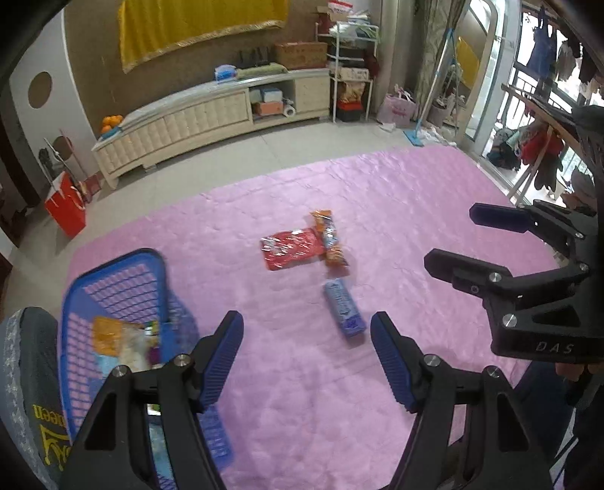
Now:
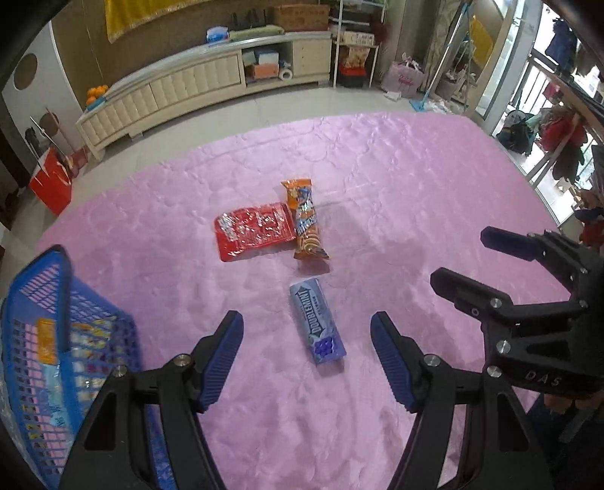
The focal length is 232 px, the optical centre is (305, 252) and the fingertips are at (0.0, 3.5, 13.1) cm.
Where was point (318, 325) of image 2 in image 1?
[345, 308]
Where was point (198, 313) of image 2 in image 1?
[254, 308]
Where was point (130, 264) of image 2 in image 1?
[186, 274]
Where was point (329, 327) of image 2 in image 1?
[353, 309]
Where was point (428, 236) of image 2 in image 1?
[419, 247]
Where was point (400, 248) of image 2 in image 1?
[399, 256]
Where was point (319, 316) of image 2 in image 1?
[346, 302]
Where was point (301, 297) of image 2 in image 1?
[333, 290]
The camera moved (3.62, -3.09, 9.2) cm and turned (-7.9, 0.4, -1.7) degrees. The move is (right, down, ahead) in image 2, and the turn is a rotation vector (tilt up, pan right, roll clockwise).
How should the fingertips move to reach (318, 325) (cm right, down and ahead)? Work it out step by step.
Same point in image 1: (345, 308)
Lens distortion: small
Without the rotation = (345, 308) rotated by (7.9, -0.4, 1.7) degrees = (341, 276)
Parallax in y = 276 − 325 = -49 px
Pixels from centre = 276 − 252 = 24 px
Depth = (focal length × move down − pixels from centre × move ahead) ÷ parallax = (232 × (-3.09) − 24 × 9.2) ÷ (-49) = (-716.88 − 220.8) ÷ (-49) = -937.68 ÷ (-49) = 19.1 cm
Right of the camera ≈ 1.1 cm
Down from the camera ≈ 6.3 cm
Offset = (right, down, depth) − fingertips = (1.1, 6.3, 19.1) − (0.0, 3.5, 13.1) = (1.1, 2.8, 6.0) cm
Would the fingertips close on that exact spot? no
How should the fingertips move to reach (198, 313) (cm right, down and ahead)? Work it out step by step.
Same point in image 1: (254, 308)
Lens distortion: too large to triangulate
Depth ≈ 21.1 cm
Right of the camera ≈ -10.8 cm
Down from the camera ≈ 6.2 cm
Offset = (right, down, depth) − fingertips = (-10.8, 6.2, 21.1) − (0.0, 3.5, 13.1) = (-10.8, 2.7, 8.0) cm
Would the fingertips close on that exact spot? no
